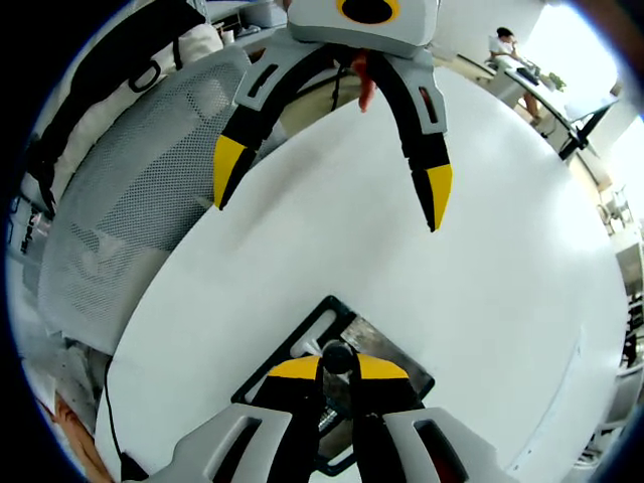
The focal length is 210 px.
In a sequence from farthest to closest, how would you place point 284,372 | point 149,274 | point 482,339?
point 149,274 → point 482,339 → point 284,372

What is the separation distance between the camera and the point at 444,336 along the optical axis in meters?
0.183

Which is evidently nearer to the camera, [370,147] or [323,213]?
[323,213]

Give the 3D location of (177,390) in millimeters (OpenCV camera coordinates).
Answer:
(-181, 159, 161)

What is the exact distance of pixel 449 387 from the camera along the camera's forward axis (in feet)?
0.545

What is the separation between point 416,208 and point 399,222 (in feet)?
0.095

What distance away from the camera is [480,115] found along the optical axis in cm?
29.9

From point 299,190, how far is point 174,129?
18.7 centimetres

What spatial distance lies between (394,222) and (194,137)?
0.272 meters

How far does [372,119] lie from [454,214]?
0.184m

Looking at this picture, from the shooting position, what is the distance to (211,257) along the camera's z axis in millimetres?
209

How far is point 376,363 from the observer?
0.098m

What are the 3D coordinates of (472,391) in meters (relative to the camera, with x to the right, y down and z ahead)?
(0.155, 0.152, 0.162)

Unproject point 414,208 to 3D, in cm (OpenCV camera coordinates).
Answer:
(9.2, -5.2, 22.5)

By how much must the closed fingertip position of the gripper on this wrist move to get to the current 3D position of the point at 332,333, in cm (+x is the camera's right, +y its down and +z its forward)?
(-0.4, 0.7, 5.2)

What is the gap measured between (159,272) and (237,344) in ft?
0.469

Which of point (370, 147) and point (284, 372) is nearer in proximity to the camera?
point (284, 372)

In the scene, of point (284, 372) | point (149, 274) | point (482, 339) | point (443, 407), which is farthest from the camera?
point (149, 274)

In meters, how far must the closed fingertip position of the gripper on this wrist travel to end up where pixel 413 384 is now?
0.067

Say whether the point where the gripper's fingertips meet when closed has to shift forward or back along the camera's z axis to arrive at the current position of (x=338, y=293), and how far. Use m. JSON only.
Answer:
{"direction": "forward", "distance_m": 0.073}

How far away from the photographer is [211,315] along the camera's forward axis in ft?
0.624

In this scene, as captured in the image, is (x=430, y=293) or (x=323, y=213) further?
(x=323, y=213)

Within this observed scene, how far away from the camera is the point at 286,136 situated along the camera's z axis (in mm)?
262

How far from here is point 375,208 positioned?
0.735ft

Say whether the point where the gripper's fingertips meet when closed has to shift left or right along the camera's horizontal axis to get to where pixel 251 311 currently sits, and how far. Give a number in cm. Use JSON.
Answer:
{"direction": "left", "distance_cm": 8.3}

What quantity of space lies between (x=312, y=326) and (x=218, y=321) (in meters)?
0.098

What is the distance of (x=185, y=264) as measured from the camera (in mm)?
206
